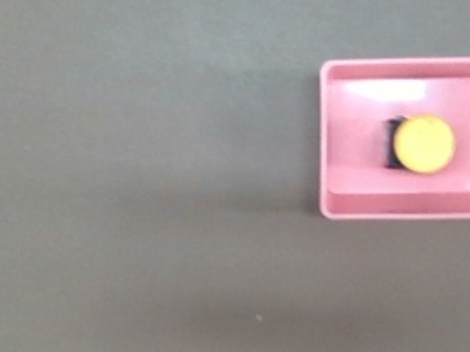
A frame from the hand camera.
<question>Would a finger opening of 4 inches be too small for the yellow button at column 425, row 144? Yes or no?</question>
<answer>No.</answer>
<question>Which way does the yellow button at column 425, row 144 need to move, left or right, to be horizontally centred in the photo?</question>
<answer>left</answer>
